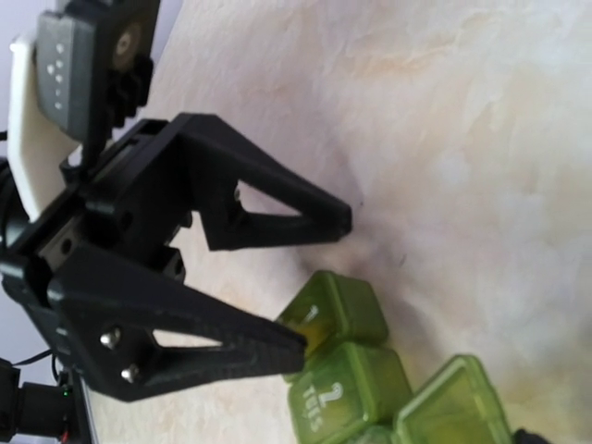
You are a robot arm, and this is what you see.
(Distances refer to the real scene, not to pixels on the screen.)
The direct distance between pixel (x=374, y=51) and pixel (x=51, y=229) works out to 6 inches.
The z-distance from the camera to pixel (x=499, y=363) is 5 inches.
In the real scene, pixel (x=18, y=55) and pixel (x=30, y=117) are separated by 1 inch, point to point.
